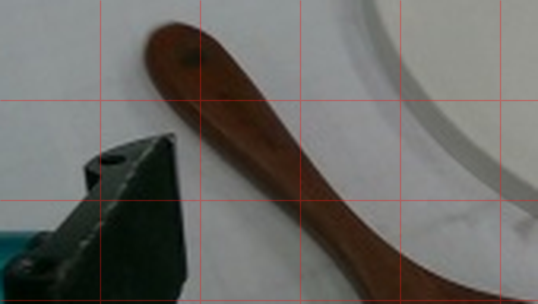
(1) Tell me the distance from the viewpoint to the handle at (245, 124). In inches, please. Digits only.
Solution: 7.5
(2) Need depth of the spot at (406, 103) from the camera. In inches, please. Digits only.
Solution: 8.2
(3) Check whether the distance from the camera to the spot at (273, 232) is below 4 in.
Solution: No
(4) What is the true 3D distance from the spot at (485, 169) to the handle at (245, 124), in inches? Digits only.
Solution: 2.7
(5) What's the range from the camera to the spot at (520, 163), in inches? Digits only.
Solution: 7.2
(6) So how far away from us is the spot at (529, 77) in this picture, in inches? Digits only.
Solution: 7.8
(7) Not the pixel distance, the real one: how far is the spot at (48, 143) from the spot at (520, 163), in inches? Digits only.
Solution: 5.2
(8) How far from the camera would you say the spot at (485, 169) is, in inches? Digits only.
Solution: 7.5
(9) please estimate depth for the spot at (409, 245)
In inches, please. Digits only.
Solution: 7.3
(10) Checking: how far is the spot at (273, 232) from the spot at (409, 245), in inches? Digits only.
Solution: 1.5
